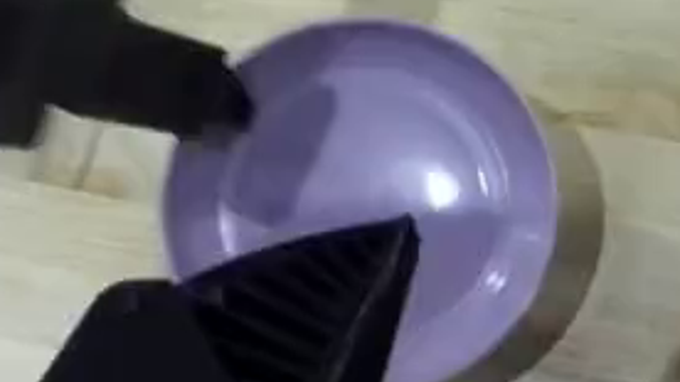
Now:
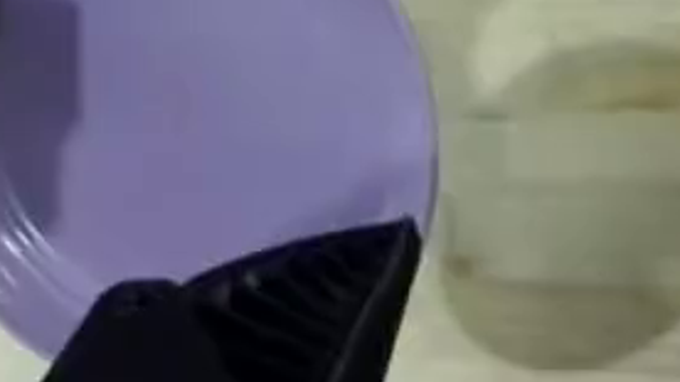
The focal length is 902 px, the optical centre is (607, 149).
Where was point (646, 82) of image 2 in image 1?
[593, 102]
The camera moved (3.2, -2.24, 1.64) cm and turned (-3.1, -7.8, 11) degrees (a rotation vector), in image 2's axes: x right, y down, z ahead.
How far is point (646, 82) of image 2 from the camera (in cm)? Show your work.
In image 1: (593, 102)
Lens distortion: small
Corrected for the turn = (593, 102) rotated by (3.1, 7.8, -11) degrees = (702, 44)
Disparity in x = 702 - 646 = 56 px
Pixels from centre = 702 - 607 = 95 px
Depth = (focal length × move right - pixels from centre × move ahead) / disparity = (902 × 3.2 - 95 × 1.64) / 56 = (2886.4 - 155.8) / 56 = 2730.6 / 56 = 48.8 cm
